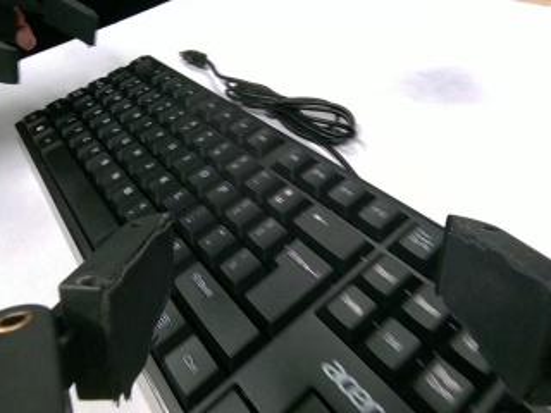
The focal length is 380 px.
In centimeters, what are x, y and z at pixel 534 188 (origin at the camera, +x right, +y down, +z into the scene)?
(12.7, -0.9, 18.4)

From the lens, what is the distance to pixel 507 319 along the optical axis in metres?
0.072

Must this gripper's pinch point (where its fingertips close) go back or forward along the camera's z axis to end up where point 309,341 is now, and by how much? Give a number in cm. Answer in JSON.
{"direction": "forward", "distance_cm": 2.3}

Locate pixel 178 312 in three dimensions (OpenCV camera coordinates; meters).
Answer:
(-0.039, 0.043, 0.151)

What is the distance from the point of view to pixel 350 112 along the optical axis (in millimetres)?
239

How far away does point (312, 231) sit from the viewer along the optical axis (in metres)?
0.165

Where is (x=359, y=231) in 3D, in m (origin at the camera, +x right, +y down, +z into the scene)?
(0.037, 0.011, 0.165)

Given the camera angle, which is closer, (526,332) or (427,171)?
(526,332)

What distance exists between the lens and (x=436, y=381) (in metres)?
0.117

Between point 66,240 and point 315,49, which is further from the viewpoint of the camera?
point 315,49

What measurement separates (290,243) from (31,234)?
0.543ft

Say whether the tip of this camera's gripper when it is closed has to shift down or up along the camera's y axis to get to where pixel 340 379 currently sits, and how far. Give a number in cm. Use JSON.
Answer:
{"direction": "down", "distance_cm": 5.2}

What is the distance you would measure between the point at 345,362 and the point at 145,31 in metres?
0.440

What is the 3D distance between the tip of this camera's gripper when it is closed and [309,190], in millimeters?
75

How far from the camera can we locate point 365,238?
0.530 ft

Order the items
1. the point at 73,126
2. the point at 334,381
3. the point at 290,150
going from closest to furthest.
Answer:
1. the point at 334,381
2. the point at 290,150
3. the point at 73,126

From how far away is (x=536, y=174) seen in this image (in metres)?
0.190

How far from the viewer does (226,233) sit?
17.4cm

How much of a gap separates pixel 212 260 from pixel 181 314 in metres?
0.027

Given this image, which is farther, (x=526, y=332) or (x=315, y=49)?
(x=315, y=49)

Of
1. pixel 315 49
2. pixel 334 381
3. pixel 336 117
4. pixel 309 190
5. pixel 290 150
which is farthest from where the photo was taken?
pixel 315 49

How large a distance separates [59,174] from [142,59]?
0.146 meters

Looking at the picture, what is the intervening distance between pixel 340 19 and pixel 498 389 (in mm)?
348

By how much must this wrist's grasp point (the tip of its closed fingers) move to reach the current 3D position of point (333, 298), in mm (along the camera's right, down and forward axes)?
(15, 28, 30)

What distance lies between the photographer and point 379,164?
21.5cm

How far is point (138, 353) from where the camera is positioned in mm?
71

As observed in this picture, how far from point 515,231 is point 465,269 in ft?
0.346
